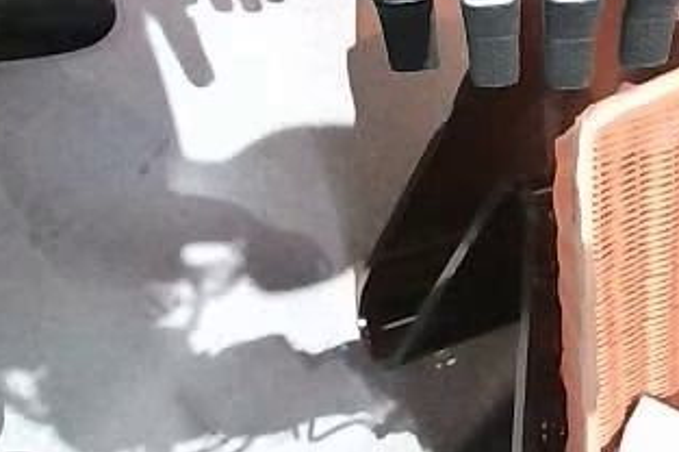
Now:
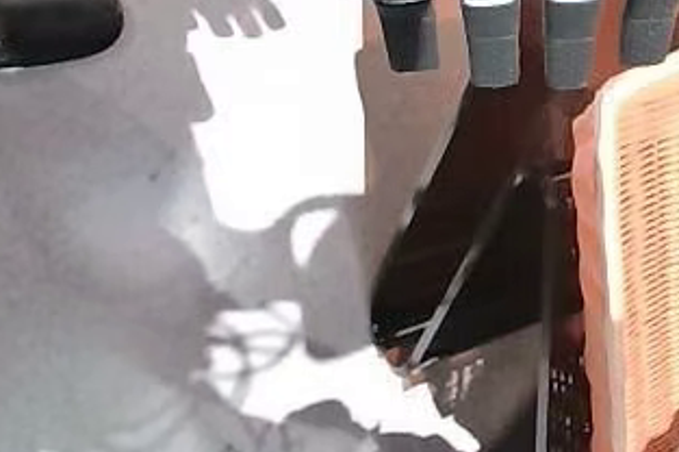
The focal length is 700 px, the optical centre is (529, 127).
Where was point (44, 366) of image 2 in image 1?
[33, 353]
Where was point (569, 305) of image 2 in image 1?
[547, 314]
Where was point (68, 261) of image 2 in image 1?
[58, 251]
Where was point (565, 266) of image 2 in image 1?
[544, 277]
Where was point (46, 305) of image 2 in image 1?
[36, 294]
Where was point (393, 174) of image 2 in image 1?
[385, 171]
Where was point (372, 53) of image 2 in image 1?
[367, 50]
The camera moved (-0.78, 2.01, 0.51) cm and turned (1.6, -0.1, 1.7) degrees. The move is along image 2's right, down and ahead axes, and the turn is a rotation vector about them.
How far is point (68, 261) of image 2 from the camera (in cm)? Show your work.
In image 1: (58, 251)
Lens distortion: small
With the camera's turn undone = (58, 251) rotated by (-1.6, 0.1, -1.7) degrees = (61, 285)
Shift in y = 285 - 261 = 24 px
Pixels from centre = 285 - 127 = 158 px
Depth = (focal length * move down - pixels from centre * move ahead) / shift = (700 * 2.01 - 158 * 0.51) / 24 = (1407 - 80.58) / 24 = 1326.42 / 24 = 55.3 cm
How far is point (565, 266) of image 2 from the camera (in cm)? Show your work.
In image 1: (544, 277)
Lens distortion: small
With the camera's turn undone = (544, 277) rotated by (-1.6, 0.1, -1.7) degrees = (550, 297)
Shift in y = 297 - 266 = 31 px
Pixels from centre = 297 - 127 = 170 px
Depth = (focal length * move down - pixels from centre * move ahead) / shift = (700 * 2.01 - 170 * 0.51) / 31 = (1407 - 86.7) / 31 = 1320.3 / 31 = 42.6 cm
